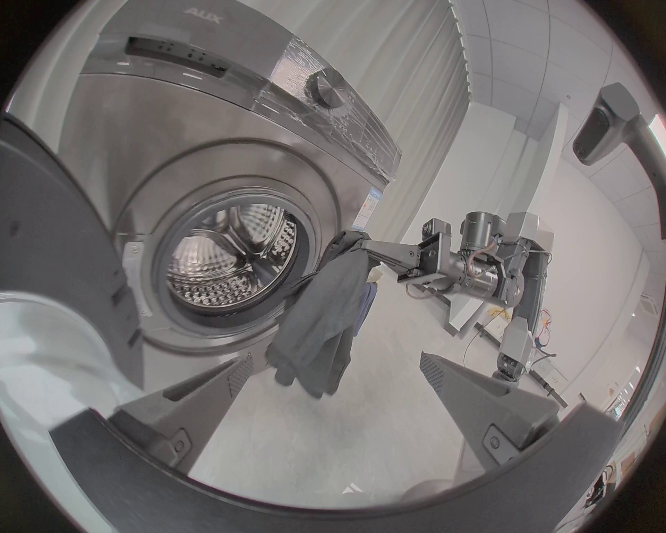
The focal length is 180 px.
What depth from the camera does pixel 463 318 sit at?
1.524 m

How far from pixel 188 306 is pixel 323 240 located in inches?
12.97

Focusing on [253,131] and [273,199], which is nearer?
[253,131]

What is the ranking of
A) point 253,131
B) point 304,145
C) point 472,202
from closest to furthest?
point 253,131
point 304,145
point 472,202

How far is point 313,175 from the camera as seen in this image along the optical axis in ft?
0.913

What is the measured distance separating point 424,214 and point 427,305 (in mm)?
1194

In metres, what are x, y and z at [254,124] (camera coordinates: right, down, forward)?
(-0.091, -0.167, 0.167)

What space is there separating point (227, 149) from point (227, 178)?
3.8cm

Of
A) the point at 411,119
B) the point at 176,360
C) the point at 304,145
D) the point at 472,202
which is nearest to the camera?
the point at 304,145

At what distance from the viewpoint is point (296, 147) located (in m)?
0.222

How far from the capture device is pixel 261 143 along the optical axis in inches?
7.59

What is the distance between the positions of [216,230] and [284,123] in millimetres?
423

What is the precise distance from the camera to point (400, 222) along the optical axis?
2.115m

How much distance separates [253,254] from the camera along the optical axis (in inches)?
25.21

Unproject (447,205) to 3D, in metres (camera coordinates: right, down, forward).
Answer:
(1.508, -0.789, 2.035)

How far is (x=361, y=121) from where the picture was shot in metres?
0.258

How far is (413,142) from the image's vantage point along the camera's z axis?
127.2cm

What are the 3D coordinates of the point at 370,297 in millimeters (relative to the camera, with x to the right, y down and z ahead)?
(182, 152, 846)

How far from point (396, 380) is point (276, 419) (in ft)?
2.126

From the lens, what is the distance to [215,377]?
6.4 cm

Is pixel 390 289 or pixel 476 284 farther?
pixel 390 289

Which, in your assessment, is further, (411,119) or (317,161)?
(411,119)

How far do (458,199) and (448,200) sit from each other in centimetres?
12.9
